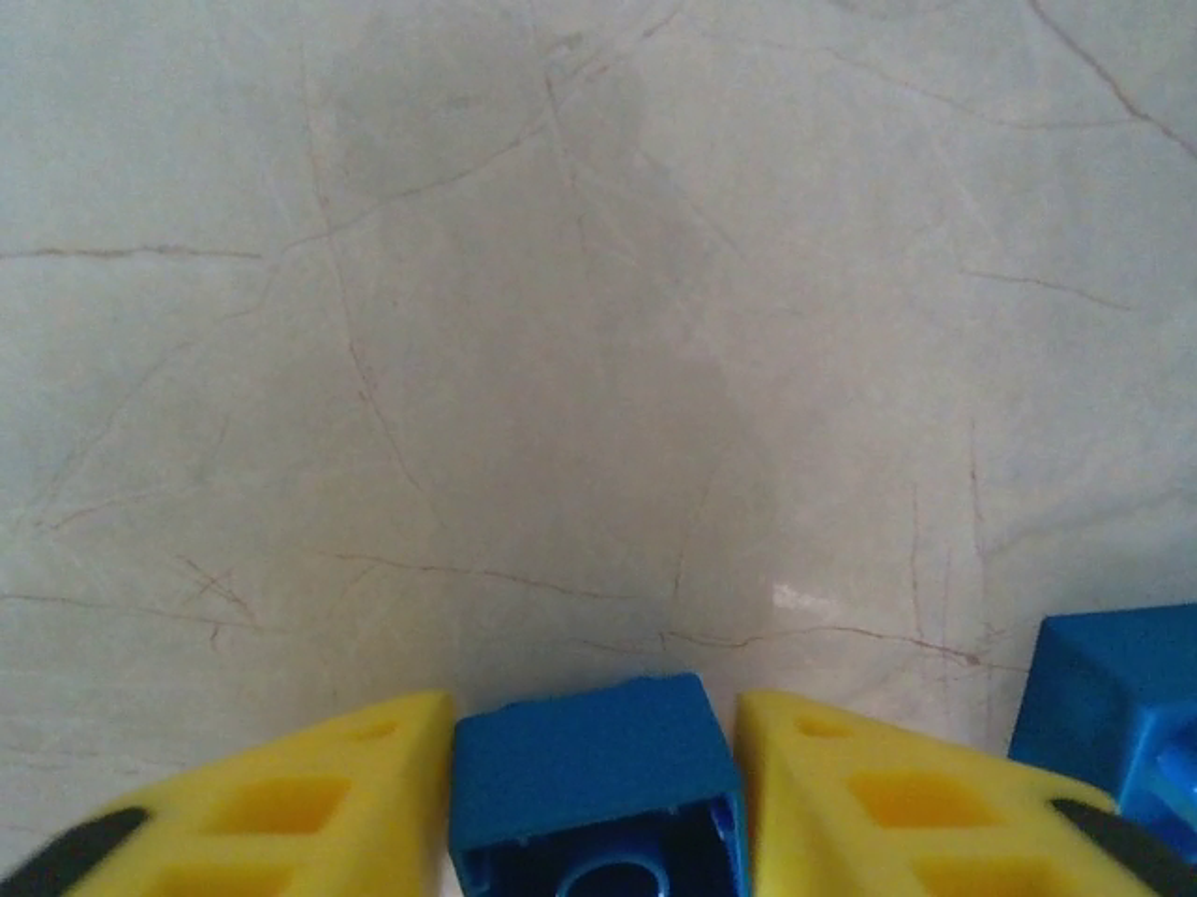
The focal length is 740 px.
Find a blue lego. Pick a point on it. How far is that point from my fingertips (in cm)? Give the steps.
Where the fingertips would meet: at (594, 728), depth ≈ 9.3 cm
Blue lego: at (595, 793), depth ≈ 7.6 cm
Forward = object depth - fingertip depth = 7.6 - 9.3 = -1.7 cm
Right of the fingertips ≈ 0.0 cm
Down from the fingertips ≈ 0.1 cm
Total distance = sqrt(forward^2 + right^2 + down^2) = sqrt((-1.7)^2 + 0.0^2 + 0.1^2) = 1.7 cm
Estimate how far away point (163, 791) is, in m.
0.066
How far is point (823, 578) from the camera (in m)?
0.097
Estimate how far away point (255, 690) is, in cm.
9.2
